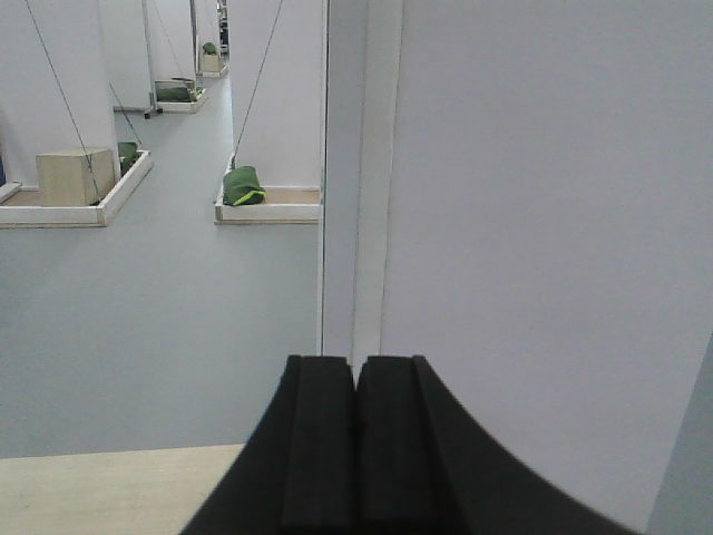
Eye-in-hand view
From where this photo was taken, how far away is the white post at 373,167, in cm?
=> 48.1 centimeters
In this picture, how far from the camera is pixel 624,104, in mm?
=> 506 millimeters
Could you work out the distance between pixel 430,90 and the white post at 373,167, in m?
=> 0.081 meters
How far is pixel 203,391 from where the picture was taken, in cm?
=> 156.2 centimeters
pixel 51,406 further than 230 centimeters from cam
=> no
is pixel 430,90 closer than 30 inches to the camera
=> yes
